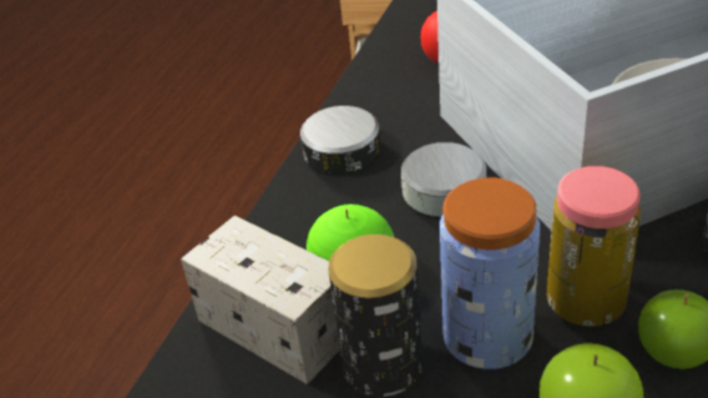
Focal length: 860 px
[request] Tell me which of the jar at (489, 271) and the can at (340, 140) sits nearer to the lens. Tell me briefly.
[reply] The jar is closest.
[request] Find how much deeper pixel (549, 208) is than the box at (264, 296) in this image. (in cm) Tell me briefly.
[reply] My estimate is 13.0 cm.
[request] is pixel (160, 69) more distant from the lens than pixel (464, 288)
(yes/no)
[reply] yes
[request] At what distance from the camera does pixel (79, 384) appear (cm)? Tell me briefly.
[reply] I'd estimate 183.0 cm.
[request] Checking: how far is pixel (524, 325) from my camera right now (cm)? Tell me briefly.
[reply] Close to 67.9 cm.
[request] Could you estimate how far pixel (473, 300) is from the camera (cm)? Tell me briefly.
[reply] It's about 65.2 cm away.
